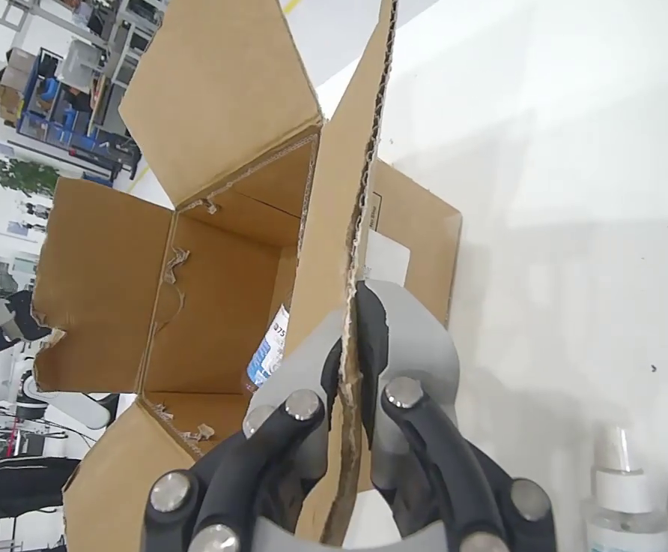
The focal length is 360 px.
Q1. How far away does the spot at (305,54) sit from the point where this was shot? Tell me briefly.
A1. The depth of the spot at (305,54) is 203.5 cm.

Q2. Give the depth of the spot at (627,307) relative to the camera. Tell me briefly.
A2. The estimated depth of the spot at (627,307) from the camera is 20.4 cm.

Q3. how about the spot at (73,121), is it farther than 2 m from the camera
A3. Yes.

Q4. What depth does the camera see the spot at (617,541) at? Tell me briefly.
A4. The distance from the camera to the spot at (617,541) is 15.3 cm.

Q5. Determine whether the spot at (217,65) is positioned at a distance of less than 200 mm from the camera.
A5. No.

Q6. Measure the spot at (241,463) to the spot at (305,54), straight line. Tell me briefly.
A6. Measured point to point, the spot at (241,463) and the spot at (305,54) are 232.1 cm apart.

